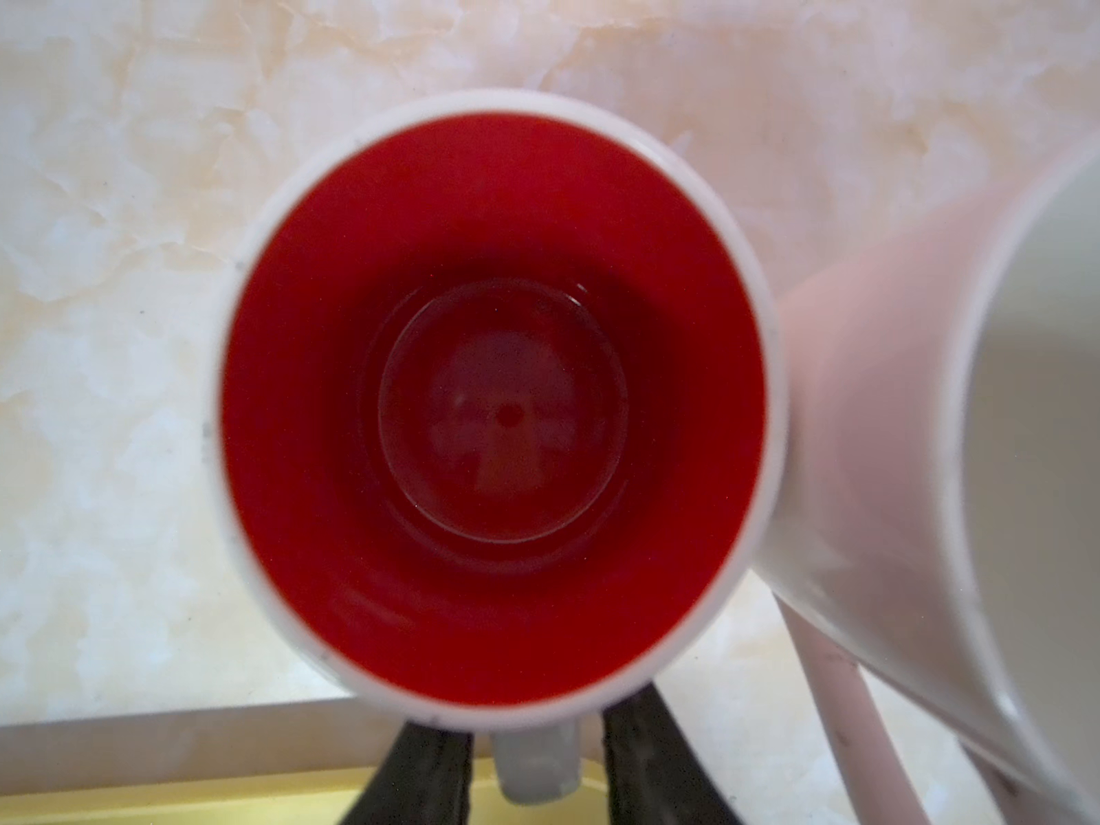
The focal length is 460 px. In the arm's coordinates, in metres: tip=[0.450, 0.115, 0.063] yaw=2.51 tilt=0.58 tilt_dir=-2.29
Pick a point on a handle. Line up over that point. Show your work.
Handle: at (522, 763)
Where the gripper would land: (530, 591)
Gap right in the image ≈ -0.003 m
Gap up in the image ≈ -0.007 m
Image right, in the arm's axes = (cos(yaw), sin(yaw)) = (cos(2.51), sin(2.51)) = (-0.807, 0.590)
Image up, in the arm's axes = (-sin(yaw), cos(yaw)) = (-0.590, -0.807)
Move = gap right * image right + gap up * image up = -0.003 * (-0.807, 0.590) + (-0.007) * (-0.590, -0.807) = (0.007, 0.004) m
Goal = tip + move = (0.450, 0.115) + (0.007, 0.004) = (0.457, 0.119) m
Length of the move = sqrt(0.007^2 + 0.004^2) = 0.008 m
Lined up before moving (within 0.02 m)? 0.008 < 0.02, so yes
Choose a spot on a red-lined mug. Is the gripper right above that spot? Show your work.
Red-lined mug: at (495, 431)
Where the gripper would land: (530, 591)
Gap right in the image ≈ -0.011 m
Gap up in the image ≈ 0.045 m
Image right, in the arm's axes = (cos(yaw), sin(yaw)) = (cos(2.51), sin(2.51)) = (-0.807, 0.590)
Image up, in the arm's axes = (-sin(yaw), cos(yaw)) = (-0.590, -0.807)
Move = gap right * image right + gap up * image up = -0.011 * (-0.807, 0.590) + 0.045 * (-0.590, -0.807) = (-0.018, -0.043) m
Goal = tip + move = (0.450, 0.115) + (-0.018, -0.043) = (0.432, 0.072) m
Length of the move = sqrt((-0.018)^2 + (-0.043)^2) = 0.047 m
Lined up (within 0.02 m)? 0.047 >= 0.02, so no
